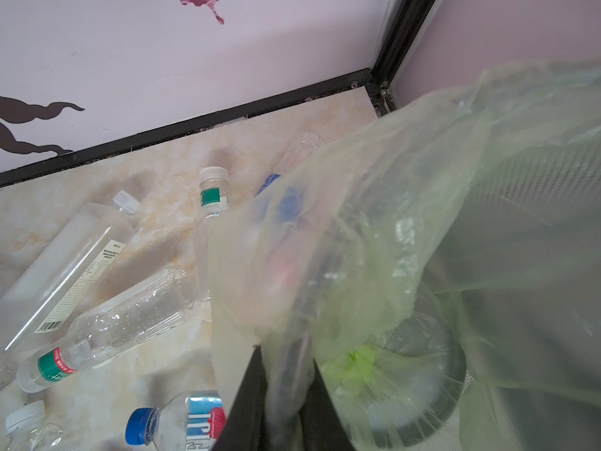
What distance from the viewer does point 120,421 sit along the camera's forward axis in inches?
11.79

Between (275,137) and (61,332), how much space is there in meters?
0.39

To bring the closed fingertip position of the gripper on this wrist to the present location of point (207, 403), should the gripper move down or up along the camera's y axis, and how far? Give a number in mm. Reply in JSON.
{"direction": "down", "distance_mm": 136}

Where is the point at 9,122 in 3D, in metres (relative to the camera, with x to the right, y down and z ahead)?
(-0.405, -0.133, 0.313)

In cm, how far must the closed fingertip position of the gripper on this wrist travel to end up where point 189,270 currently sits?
28.5

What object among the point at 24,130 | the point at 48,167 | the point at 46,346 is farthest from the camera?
the point at 48,167

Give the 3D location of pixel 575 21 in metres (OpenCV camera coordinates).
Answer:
(0.232, -0.162, 0.227)

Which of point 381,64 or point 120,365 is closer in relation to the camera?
point 120,365

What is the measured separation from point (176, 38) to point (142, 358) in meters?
0.39

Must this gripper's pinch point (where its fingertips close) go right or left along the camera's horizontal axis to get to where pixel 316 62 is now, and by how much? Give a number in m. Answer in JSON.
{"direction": "right", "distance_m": 0.035}

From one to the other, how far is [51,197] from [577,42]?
630mm

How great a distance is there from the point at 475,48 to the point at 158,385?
54.8 centimetres

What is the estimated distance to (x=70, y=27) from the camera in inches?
9.88

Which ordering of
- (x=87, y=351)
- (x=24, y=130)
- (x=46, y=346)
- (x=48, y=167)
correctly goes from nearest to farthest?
(x=87, y=351) < (x=46, y=346) < (x=24, y=130) < (x=48, y=167)

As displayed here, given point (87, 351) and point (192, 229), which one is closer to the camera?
point (87, 351)

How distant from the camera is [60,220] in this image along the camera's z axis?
34.2 centimetres

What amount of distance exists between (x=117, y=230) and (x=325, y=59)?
0.40m

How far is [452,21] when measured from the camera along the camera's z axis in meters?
0.33

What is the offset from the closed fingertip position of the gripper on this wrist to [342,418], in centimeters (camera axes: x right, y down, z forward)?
(3.8, 8.0, 9.0)

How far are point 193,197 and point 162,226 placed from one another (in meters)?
0.06

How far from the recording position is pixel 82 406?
299mm

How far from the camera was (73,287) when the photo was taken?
0.953ft

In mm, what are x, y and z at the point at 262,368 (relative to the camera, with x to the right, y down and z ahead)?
(-12, 42, 81)

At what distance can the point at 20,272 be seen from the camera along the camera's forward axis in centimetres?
32.3

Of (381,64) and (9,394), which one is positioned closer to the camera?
(9,394)

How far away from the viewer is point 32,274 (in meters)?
0.28

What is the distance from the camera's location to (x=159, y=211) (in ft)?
1.17
